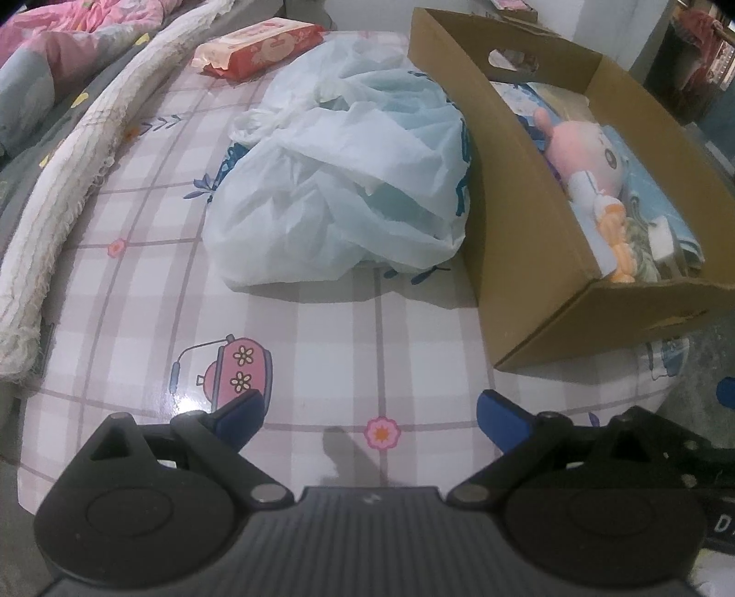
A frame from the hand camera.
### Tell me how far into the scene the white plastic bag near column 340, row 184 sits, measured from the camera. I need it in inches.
Maybe 7.0 inches.

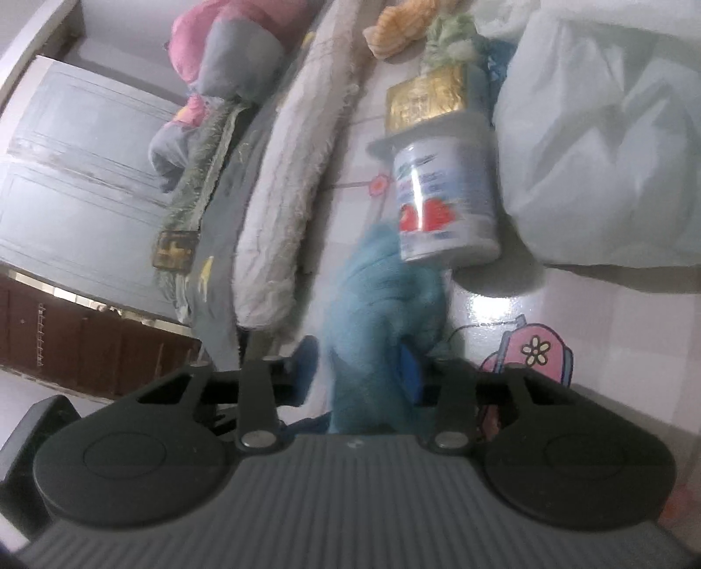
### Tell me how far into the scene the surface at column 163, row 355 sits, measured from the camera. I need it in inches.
Maybe 89.8 inches.

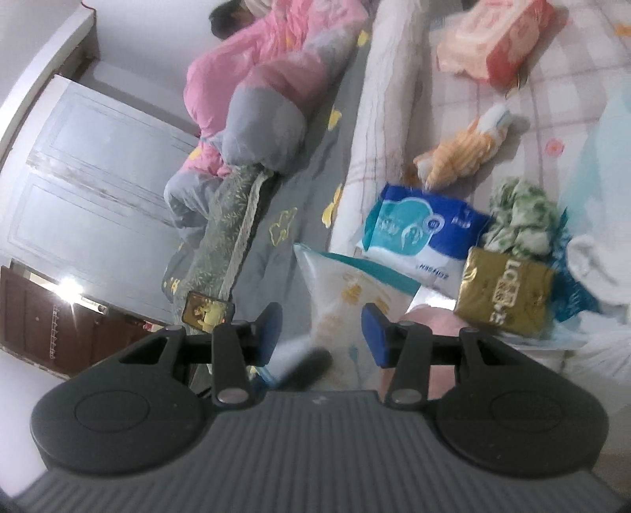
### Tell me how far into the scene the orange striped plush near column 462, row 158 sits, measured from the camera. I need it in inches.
Maybe 11.0 inches.

